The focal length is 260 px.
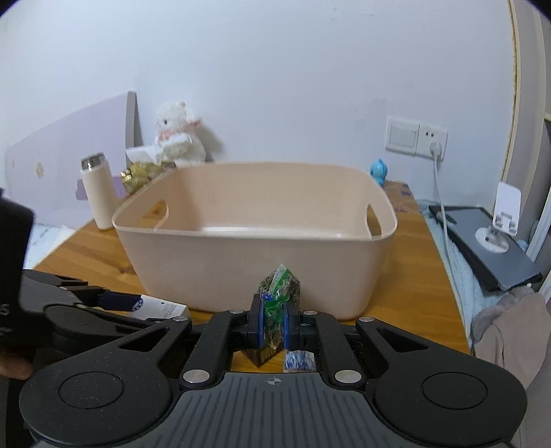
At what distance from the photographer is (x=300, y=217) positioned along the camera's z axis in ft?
1.33

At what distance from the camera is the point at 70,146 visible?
2.485ft

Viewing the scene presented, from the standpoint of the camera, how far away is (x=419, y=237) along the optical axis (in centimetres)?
41.3

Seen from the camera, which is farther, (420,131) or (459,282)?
(420,131)

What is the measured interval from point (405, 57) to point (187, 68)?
1.972 feet

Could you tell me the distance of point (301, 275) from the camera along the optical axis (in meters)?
0.22

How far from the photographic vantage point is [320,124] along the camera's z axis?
0.62 meters

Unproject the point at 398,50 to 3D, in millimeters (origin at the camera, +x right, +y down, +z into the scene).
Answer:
(305, -472, 452)

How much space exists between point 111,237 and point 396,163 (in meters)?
0.71

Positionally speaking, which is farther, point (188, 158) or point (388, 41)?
point (188, 158)

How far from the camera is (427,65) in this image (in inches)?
17.65

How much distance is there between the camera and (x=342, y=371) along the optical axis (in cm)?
5.8

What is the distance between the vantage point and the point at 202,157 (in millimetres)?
699

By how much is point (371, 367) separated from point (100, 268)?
42.8cm

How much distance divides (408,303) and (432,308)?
0.113ft

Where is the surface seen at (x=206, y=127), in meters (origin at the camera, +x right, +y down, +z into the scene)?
(-0.206, -0.341, 0.698)

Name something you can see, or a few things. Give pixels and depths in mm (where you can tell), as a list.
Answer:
- box (158, 308): 225 mm
- dark tablet (506, 268)
- bin (255, 269): 219 mm
- cable (432, 145)

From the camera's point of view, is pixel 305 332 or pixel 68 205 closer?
pixel 305 332
